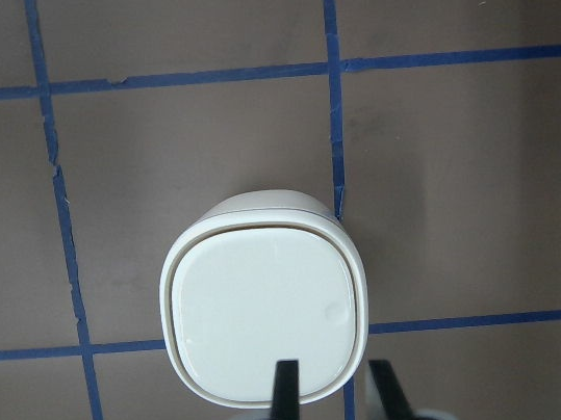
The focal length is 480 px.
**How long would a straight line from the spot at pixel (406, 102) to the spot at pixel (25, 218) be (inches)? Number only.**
13.6

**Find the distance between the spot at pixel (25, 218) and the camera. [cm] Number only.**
42.9

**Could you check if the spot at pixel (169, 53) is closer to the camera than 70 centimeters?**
yes

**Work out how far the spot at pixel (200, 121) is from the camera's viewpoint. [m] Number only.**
0.409

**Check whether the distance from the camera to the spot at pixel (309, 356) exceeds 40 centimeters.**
no

